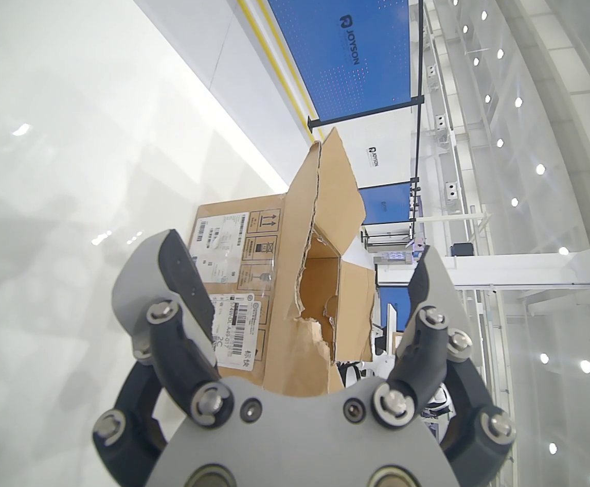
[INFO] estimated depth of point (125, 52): 29.4cm.
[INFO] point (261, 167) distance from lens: 58.2cm.
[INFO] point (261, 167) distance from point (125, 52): 32.4cm.
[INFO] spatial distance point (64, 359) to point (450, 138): 913.3cm.
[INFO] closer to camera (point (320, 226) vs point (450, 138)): Point (320, 226).
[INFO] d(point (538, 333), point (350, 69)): 826.1cm.
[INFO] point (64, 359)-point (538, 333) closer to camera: Point (64, 359).
